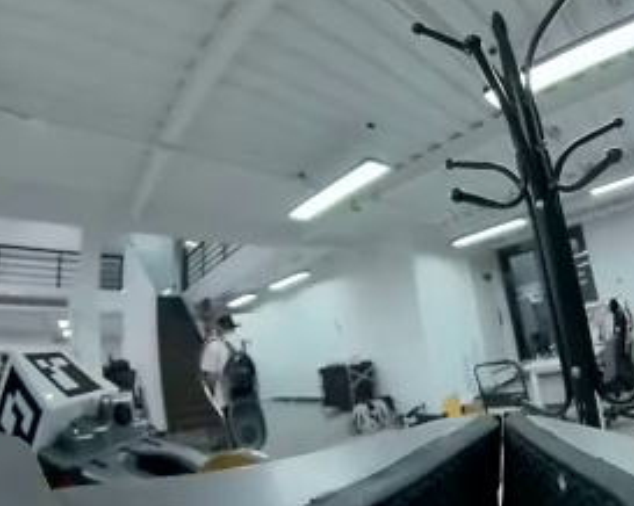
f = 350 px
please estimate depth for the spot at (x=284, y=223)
478.5 centimetres.
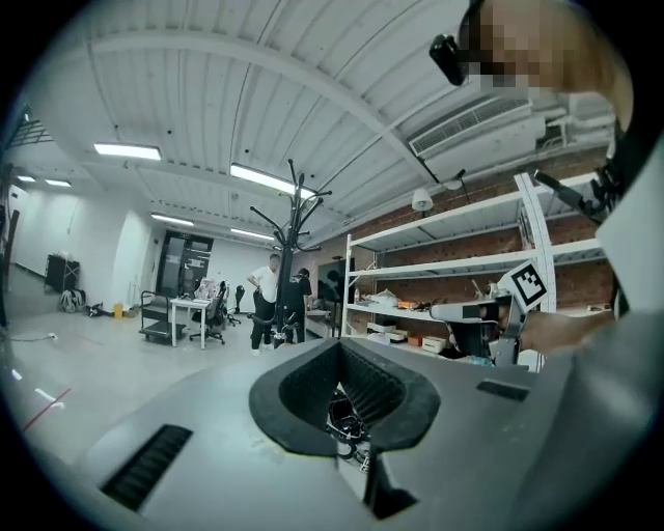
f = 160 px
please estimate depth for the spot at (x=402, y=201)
221.1 centimetres.
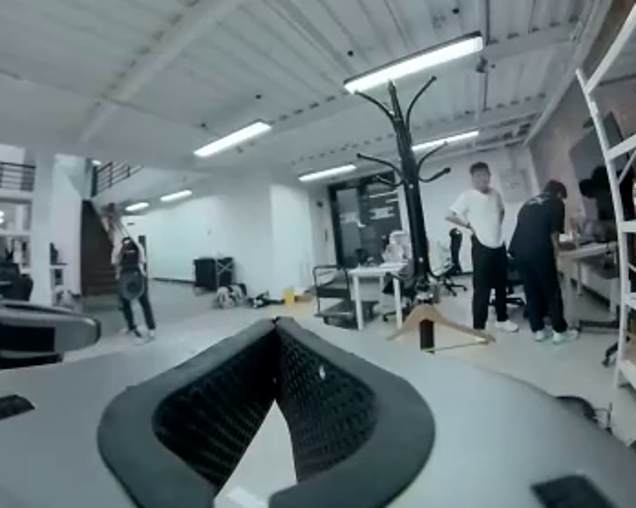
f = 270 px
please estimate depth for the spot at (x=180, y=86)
224.8 centimetres.
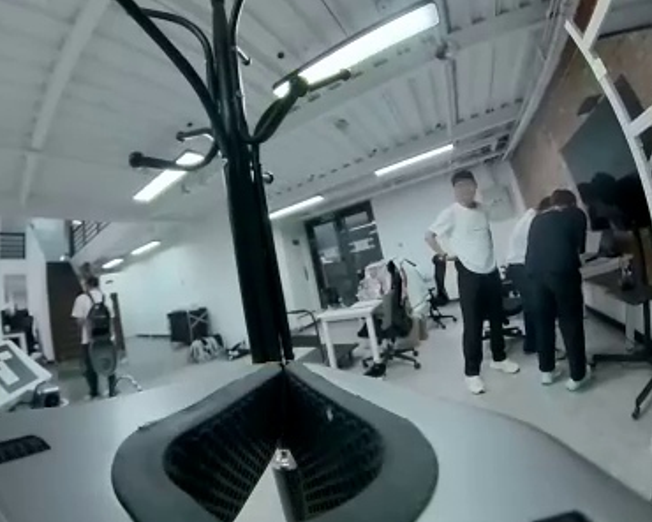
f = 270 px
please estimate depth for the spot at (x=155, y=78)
149.6 centimetres.
